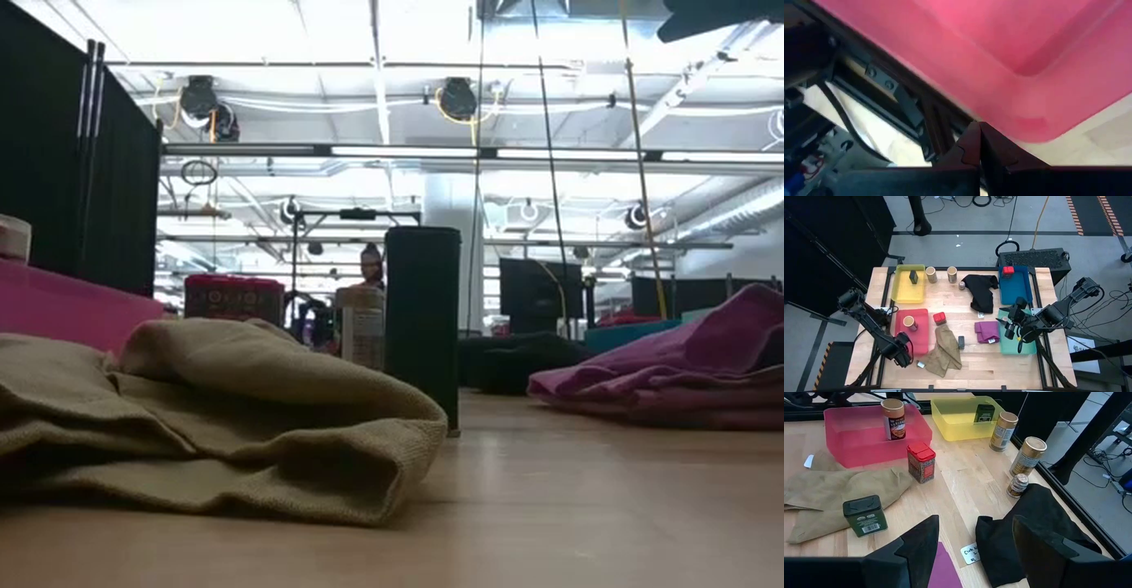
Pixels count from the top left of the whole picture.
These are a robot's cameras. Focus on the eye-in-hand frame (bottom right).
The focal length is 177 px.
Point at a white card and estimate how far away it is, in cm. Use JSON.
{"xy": [971, 554], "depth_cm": 35.6}
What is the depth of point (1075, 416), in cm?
296.5
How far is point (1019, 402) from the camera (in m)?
1.525
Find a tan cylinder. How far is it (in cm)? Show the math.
Pixel: (892, 419)
Edges: (884, 420), (905, 417)
Span in the image = √((905 - 884)² + (420 - 417)²) = 21 px
Actual span ≈ 5.5 cm
Depth = focal length × actual span / span in the image = 177 × 5.5 / 21 = 46.4 cm
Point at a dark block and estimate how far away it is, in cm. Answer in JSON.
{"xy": [865, 517], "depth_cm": 30.4}
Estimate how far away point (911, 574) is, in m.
0.062
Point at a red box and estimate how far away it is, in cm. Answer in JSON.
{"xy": [922, 461], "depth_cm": 39.4}
